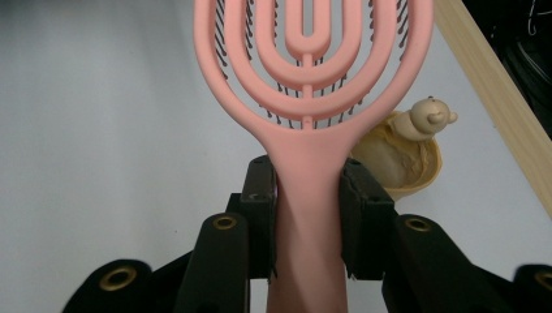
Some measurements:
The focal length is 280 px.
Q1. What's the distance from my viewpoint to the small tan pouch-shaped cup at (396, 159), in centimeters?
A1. It's 24.6 centimeters away.

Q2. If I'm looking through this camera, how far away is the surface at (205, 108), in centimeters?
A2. It's roughly 28.0 centimeters from the lens.

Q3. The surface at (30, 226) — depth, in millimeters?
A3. 224 millimeters.

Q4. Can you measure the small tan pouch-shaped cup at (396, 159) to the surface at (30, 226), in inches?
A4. Estimated: 12.0 inches.

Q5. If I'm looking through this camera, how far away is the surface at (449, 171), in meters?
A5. About 0.300 meters.

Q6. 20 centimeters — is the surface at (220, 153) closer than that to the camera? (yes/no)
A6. No

